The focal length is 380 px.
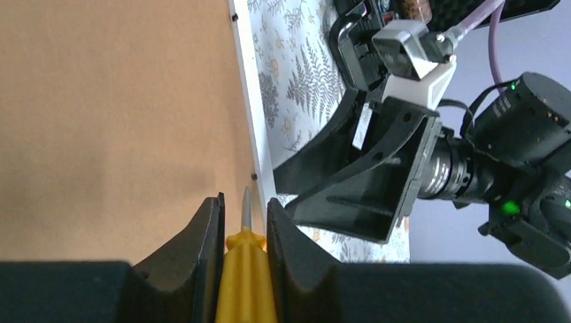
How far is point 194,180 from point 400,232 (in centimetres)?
62.6

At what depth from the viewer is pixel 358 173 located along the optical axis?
0.269 metres

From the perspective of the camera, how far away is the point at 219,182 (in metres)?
0.255

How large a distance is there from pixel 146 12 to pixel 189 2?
0.126ft

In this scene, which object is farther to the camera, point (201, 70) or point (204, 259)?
point (201, 70)

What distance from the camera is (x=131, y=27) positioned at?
0.635ft

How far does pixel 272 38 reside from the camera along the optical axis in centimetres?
36.3

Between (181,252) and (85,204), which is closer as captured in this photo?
(181,252)

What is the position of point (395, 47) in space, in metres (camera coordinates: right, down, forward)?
(0.080, -0.084, 0.286)

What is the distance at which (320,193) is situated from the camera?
272 millimetres

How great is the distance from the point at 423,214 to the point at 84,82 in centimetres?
82.5

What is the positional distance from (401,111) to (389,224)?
3.18 inches

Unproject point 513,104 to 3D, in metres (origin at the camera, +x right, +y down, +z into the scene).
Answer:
(0.163, -0.041, 0.287)

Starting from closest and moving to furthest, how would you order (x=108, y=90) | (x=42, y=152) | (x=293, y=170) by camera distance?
(x=42, y=152), (x=108, y=90), (x=293, y=170)

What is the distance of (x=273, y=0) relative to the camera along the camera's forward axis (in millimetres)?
367

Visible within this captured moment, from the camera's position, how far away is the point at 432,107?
29.3cm

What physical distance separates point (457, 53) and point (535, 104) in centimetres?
62.4

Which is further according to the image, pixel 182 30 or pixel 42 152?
pixel 182 30

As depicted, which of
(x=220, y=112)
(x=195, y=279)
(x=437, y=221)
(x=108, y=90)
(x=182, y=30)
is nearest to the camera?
(x=195, y=279)

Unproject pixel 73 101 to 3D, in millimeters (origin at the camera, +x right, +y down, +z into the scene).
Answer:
(-97, -27, 164)

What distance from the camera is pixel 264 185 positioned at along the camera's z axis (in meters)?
0.304

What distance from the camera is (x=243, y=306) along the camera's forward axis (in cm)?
8.0

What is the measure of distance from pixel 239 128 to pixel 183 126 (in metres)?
0.059
